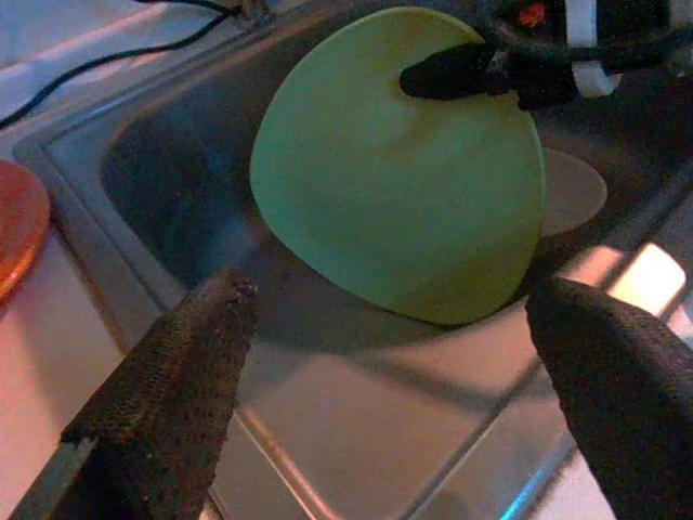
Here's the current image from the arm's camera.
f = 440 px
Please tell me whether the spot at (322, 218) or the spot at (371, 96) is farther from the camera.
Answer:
The spot at (322, 218)
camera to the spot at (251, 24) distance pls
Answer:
About 42.7 centimetres
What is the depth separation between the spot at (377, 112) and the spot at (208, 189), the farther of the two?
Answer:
About 11.4 centimetres
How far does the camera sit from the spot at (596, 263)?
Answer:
About 17.4 centimetres
